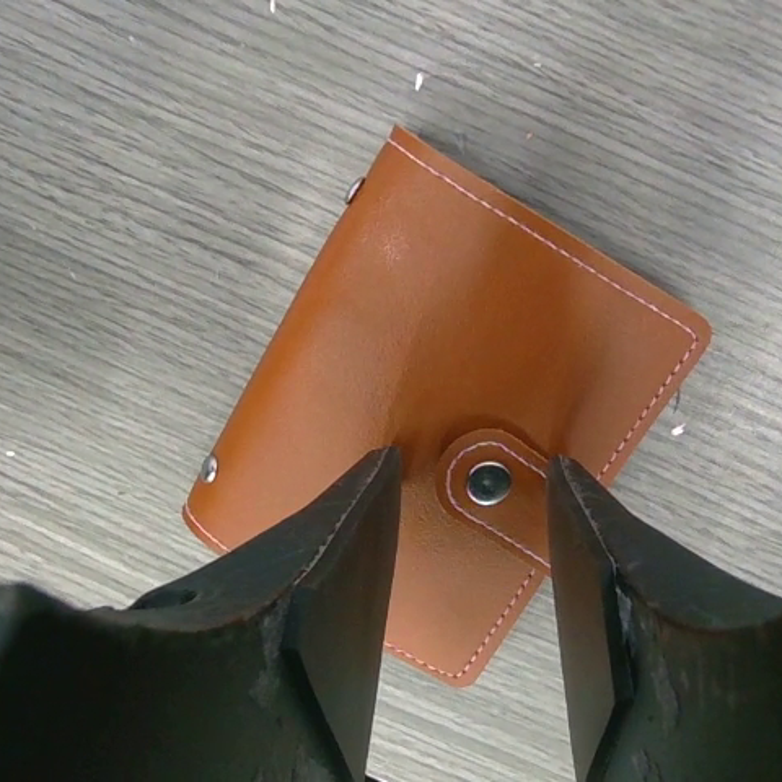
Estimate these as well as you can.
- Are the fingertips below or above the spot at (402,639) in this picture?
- above
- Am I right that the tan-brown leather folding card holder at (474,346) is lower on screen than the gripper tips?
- no
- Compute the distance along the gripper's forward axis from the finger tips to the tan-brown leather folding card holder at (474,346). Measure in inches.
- 0.6 inches
